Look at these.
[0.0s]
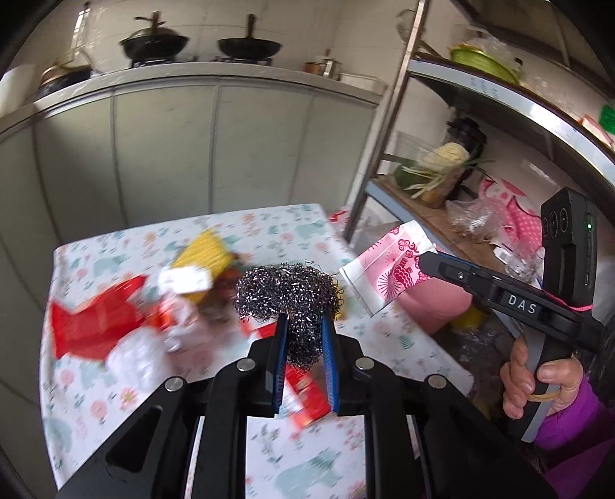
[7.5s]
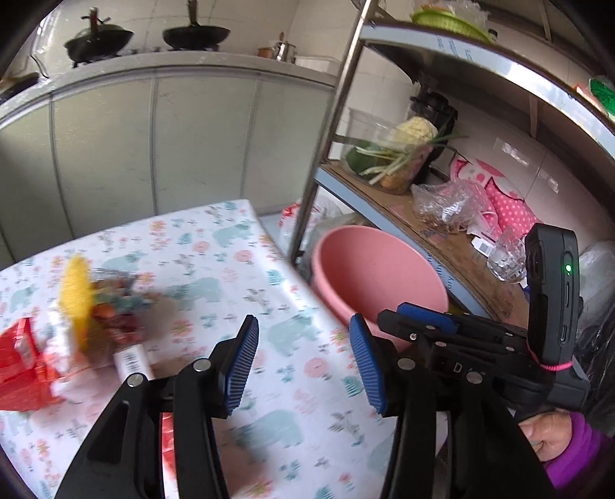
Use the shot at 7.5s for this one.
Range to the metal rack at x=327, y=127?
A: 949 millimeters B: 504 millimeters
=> B
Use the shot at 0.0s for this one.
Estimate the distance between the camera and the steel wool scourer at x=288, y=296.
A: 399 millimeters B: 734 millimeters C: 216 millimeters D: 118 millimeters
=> D
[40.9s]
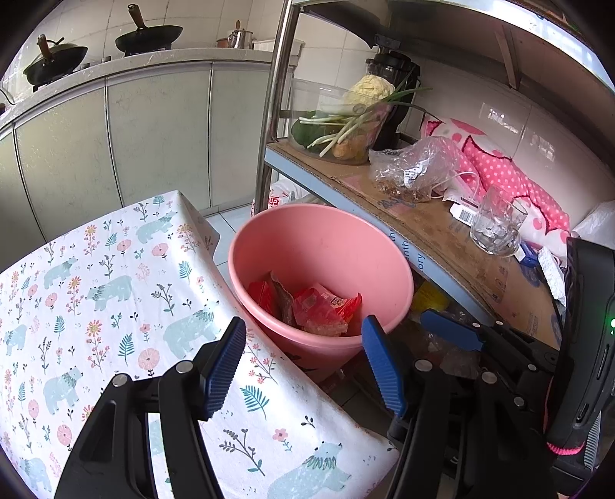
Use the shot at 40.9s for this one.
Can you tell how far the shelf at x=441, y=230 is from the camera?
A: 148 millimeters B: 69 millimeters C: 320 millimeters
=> C
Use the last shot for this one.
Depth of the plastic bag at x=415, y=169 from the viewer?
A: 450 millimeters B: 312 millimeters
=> B
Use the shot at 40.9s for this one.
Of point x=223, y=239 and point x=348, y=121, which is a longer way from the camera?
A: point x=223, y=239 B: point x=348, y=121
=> A
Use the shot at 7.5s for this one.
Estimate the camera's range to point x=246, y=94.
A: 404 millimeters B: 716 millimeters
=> B
